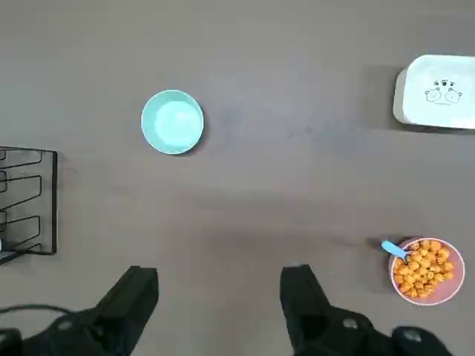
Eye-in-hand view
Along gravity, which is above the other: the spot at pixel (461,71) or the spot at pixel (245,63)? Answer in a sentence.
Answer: The one that's higher is the spot at pixel (461,71).
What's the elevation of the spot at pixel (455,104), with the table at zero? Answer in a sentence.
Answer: Measured up from the table, the spot at pixel (455,104) is at 6.8 centimeters.
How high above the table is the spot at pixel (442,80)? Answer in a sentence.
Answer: Measured up from the table, the spot at pixel (442,80) is at 6.6 centimeters.
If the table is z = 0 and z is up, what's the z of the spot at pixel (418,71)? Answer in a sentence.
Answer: Measured up from the table, the spot at pixel (418,71) is at 6.4 centimeters.
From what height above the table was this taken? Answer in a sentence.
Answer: The camera is 59.0 centimeters above the table.
